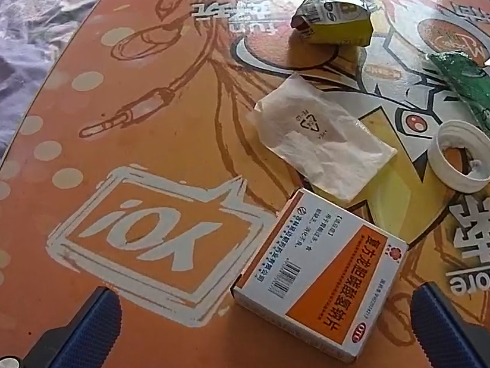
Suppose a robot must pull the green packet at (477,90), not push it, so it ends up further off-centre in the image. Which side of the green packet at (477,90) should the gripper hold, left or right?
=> right
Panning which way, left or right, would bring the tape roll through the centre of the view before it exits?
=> right
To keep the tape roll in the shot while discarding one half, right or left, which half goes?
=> left
